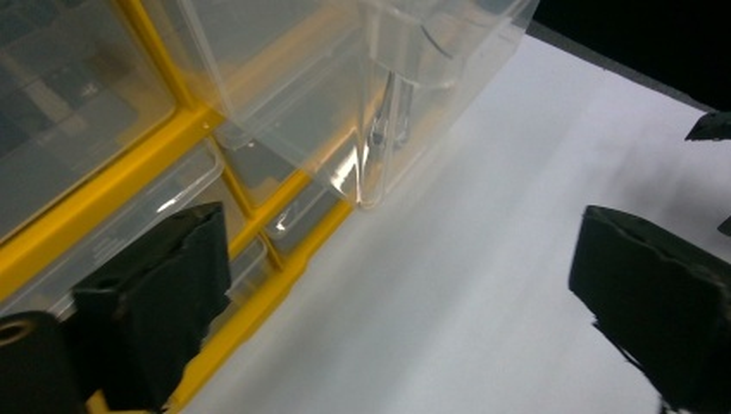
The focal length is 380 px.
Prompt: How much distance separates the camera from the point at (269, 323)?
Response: 322 mm or so.

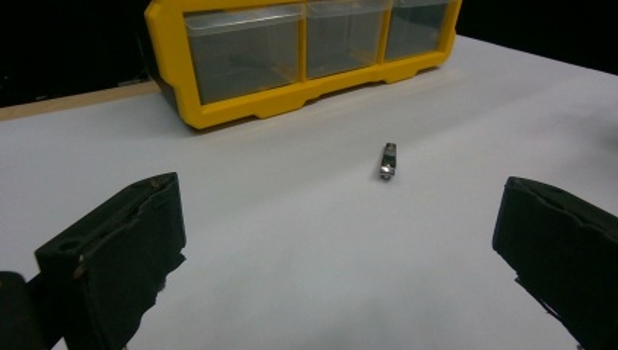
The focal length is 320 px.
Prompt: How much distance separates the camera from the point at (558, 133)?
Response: 332 mm or so.

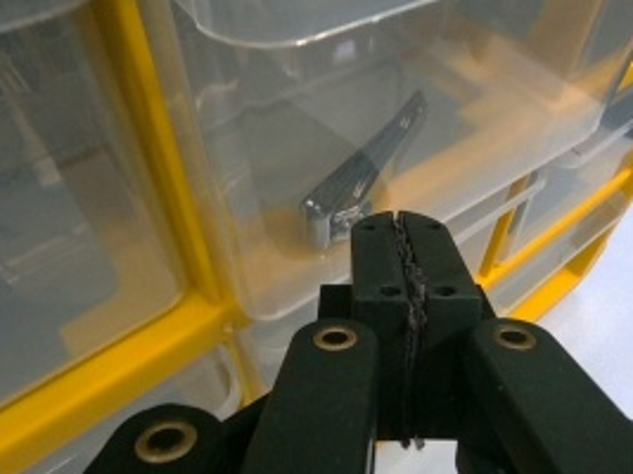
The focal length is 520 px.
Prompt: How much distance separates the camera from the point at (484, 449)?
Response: 73 mm or so.

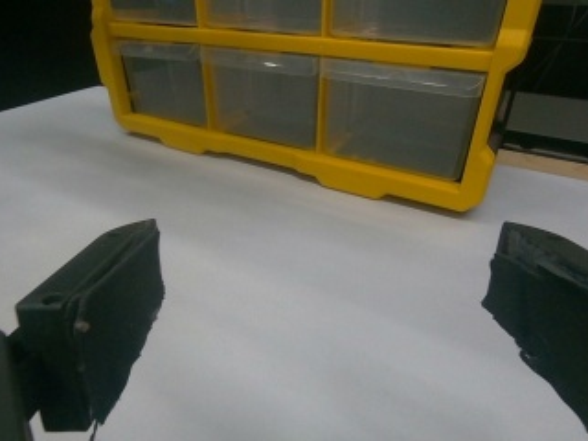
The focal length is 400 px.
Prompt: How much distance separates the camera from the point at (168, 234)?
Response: 290 mm or so.

